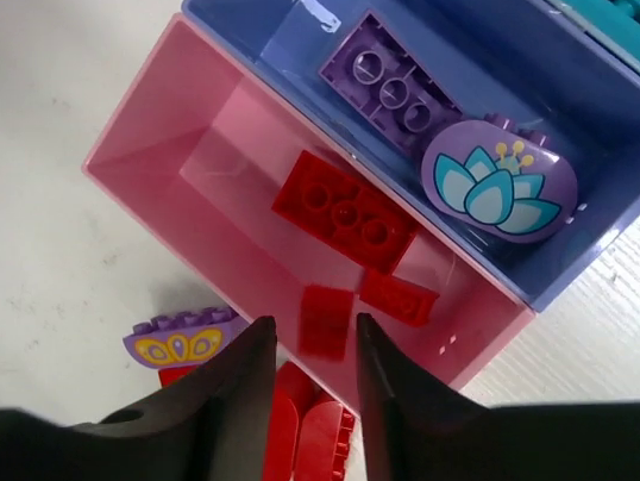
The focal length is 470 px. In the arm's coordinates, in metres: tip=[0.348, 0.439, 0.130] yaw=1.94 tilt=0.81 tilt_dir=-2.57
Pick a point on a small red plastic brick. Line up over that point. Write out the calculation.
Small red plastic brick: pixel (402, 299)
Where the gripper would land: (358, 289)
Offset right in the image ≈ 0.022 m
Offset up in the image ≈ -0.004 m
Image right, in the arm's axes = (cos(yaw), sin(yaw)) = (cos(1.94), sin(1.94)) = (-0.361, 0.933)
Image up, in the arm's axes = (-sin(yaw), cos(yaw)) = (-0.933, -0.361)
Move = offset right · image right + offset up · image up = 0.022 · (-0.361, 0.933) + (-0.004) · (-0.933, -0.361) = (-0.004, 0.022) m
New position = tip + move = (0.348, 0.439) + (-0.004, 0.022) = (0.344, 0.461) m
Distance to move = √((-0.004)² + 0.022²) = 0.022 m
Already lined up (within 0.02 m)? 0.022 ≥ 0.02, so no
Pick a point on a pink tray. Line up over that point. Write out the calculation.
Pink tray: pixel (199, 148)
Where the gripper would land: (358, 289)
Offset right in the image ≈ -0.084 m
Offset up in the image ≈ 0.073 m
Image right, in the arm's axes = (cos(yaw), sin(yaw)) = (cos(1.94), sin(1.94)) = (-0.361, 0.933)
Image up, in the arm's axes = (-sin(yaw), cos(yaw)) = (-0.933, -0.361)
Move = offset right · image right + offset up · image up = -0.084 · (-0.361, 0.933) + 0.073 · (-0.933, -0.361) = (-0.038, -0.105) m
New position = tip + move = (0.348, 0.439) + (-0.038, -0.105) = (0.310, 0.334) m
Distance to move = √((-0.038)² + (-0.105)²) = 0.112 m
Already lined up (within 0.02 m)? 0.112 ≥ 0.02, so no
